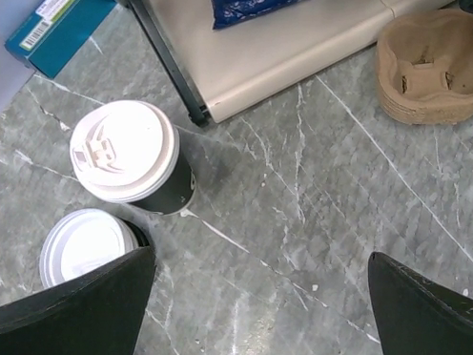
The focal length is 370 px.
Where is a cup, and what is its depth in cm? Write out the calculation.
Pixel: (128, 159)
Opposite edges: (124, 202), (146, 103)
Size in pixels = sqrt((146 - 124)^2 + (202 - 103)^2) = 101 px
Physical size: about 8.4 cm
Distance = focal length * physical size / size in pixels = 370 * 8.4 / 101 = 30.8 cm
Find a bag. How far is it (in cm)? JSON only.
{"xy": [238, 2], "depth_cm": 41.3}
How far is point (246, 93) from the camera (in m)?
0.406
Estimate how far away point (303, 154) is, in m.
0.408
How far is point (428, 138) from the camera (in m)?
0.396
